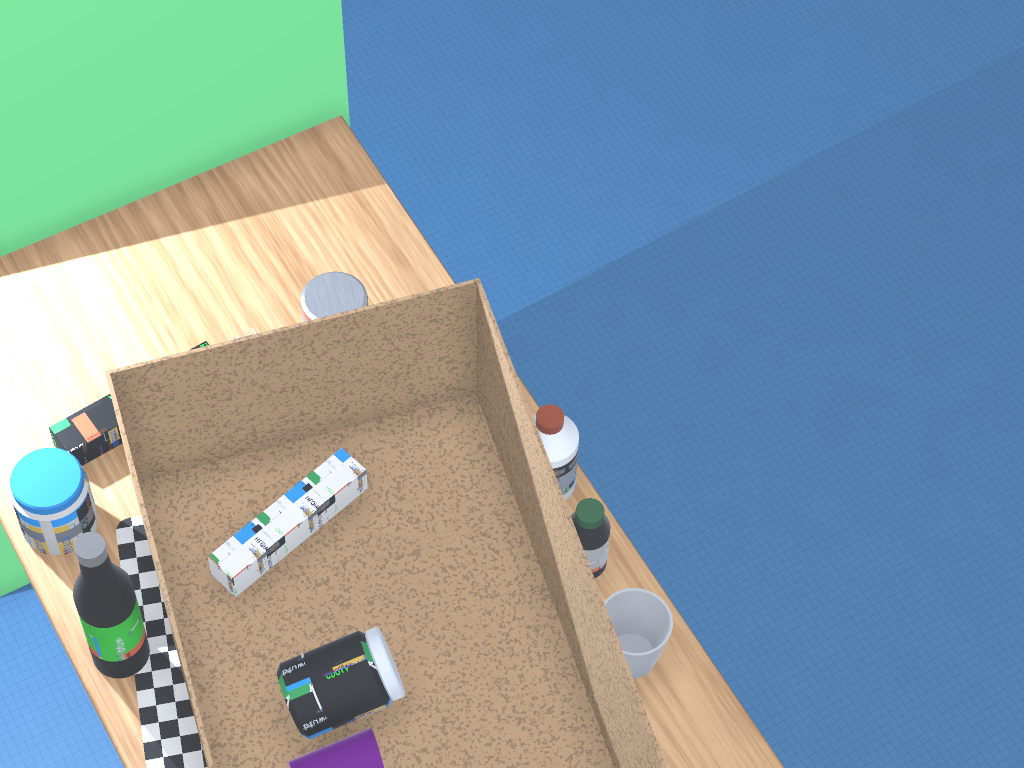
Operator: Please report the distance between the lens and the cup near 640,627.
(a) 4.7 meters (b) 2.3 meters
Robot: b
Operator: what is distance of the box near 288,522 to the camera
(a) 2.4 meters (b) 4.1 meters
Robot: a
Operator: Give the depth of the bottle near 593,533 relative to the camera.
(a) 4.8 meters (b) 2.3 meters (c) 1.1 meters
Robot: b
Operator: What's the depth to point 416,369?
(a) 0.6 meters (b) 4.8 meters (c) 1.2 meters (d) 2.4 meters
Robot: d
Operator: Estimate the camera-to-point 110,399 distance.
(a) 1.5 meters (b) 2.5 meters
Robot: b
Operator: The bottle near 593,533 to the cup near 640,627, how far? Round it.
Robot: 0.1 meters
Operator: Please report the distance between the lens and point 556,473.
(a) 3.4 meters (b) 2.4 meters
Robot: b
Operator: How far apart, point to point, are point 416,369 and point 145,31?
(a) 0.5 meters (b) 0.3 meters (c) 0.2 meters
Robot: a
